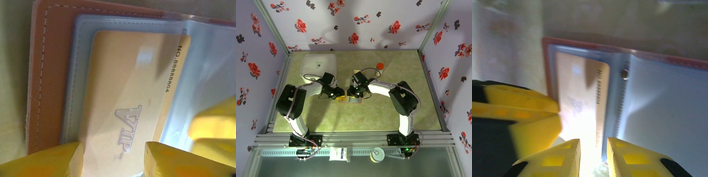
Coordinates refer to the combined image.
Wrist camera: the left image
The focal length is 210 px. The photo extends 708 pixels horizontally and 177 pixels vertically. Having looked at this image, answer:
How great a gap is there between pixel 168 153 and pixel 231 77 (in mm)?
84

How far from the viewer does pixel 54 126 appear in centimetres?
8.4

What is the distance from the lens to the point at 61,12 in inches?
2.60

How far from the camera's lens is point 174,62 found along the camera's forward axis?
4.19 inches

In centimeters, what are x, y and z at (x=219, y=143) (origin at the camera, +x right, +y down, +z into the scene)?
(4.5, 2.4, 9.8)

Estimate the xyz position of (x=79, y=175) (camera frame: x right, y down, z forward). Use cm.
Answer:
(-1.7, 3.8, 9.5)

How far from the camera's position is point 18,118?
0.259ft

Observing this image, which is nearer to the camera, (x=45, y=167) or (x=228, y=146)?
(x=45, y=167)

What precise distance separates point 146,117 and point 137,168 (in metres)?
0.036

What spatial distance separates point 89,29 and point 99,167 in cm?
6.9

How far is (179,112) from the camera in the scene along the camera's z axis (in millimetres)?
129

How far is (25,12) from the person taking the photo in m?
0.066

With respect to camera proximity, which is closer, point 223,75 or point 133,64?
point 133,64

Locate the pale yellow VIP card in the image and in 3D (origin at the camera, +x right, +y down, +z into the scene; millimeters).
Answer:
[121, 99], at (2, 5, 95)

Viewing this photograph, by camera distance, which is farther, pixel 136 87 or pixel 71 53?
pixel 136 87

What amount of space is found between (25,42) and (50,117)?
30 mm

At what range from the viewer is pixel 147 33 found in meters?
0.088

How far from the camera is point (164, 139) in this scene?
13.7 cm

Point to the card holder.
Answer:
[45,78]
